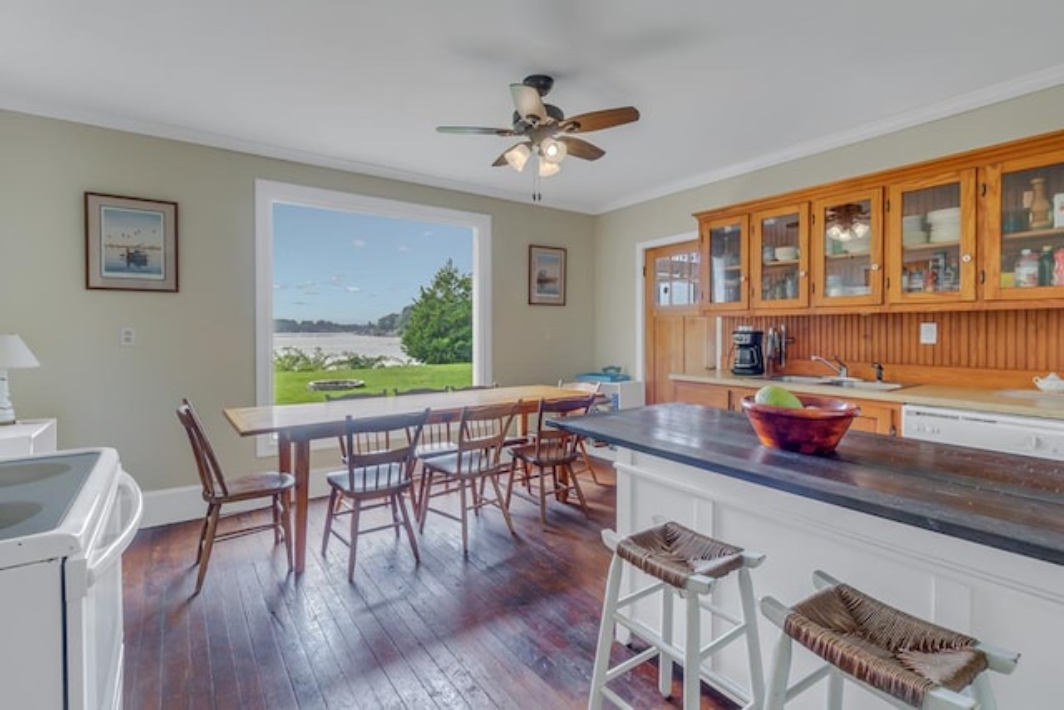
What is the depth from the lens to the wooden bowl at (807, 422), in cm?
151.9
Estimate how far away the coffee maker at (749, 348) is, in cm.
390.8
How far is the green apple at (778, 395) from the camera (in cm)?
159.3
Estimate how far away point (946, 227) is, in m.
2.898
